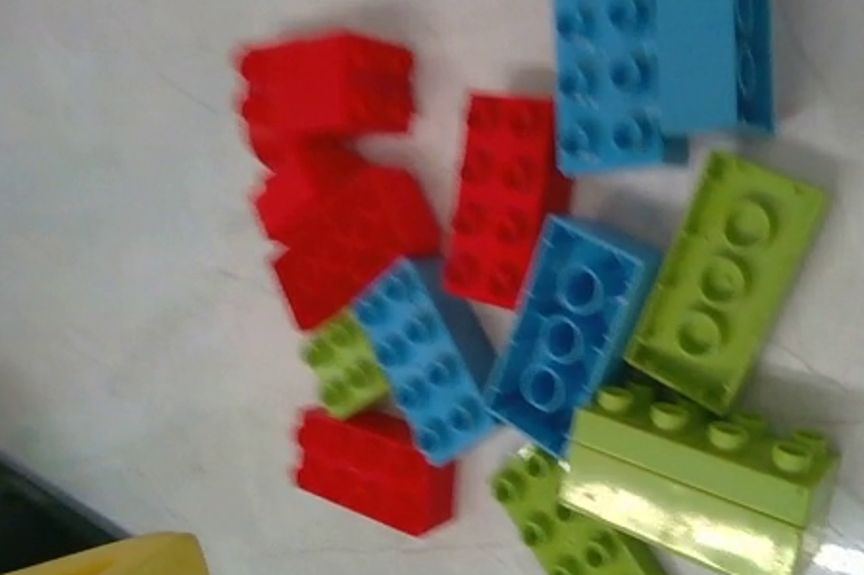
### how much further forward from the jaw tips to the long lime brick at pixel (x=705, y=475)
A. 16.6 cm B. 7.8 cm
B

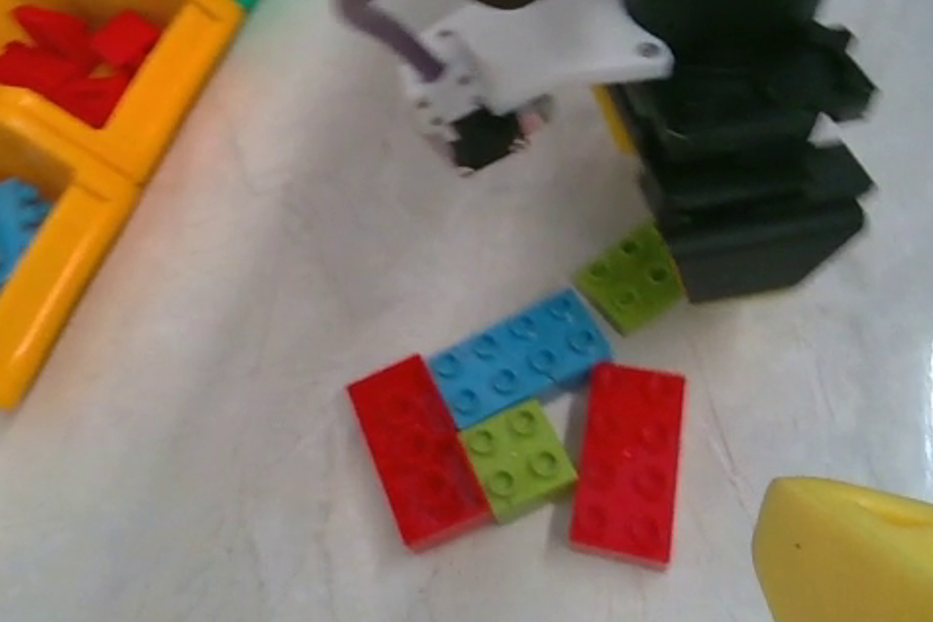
### how much further forward from the jaw tips to the small lime square
A. 3.1 cm B. 13.9 cm C. 6.5 cm
B

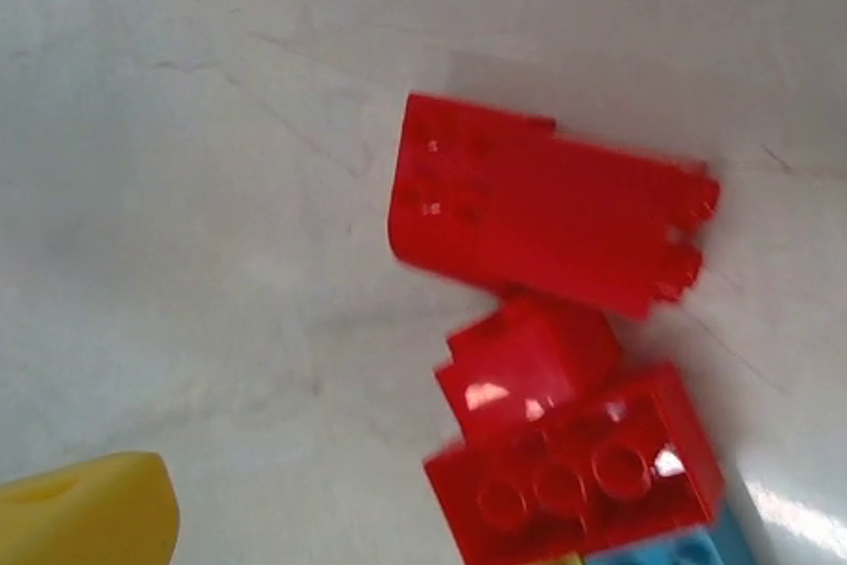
### how much further forward from the jaw tips to the red bricks at pixel (x=552, y=209)
A. 3.4 cm B. 6.6 cm
B

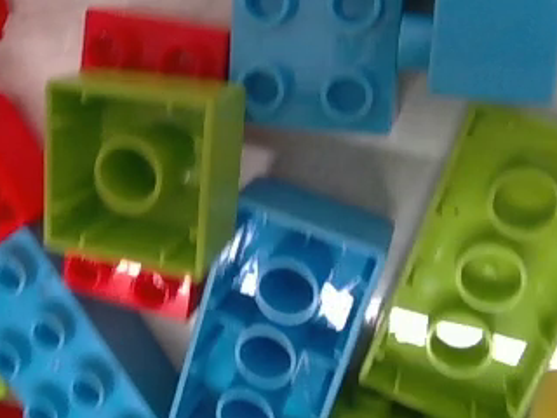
### how much further forward from the jaw tips to the upturned blue brick at pixel (x=279, y=342)
A. 15.4 cm B. 8.1 cm C. 2.3 cm D. 4.3 cm
D

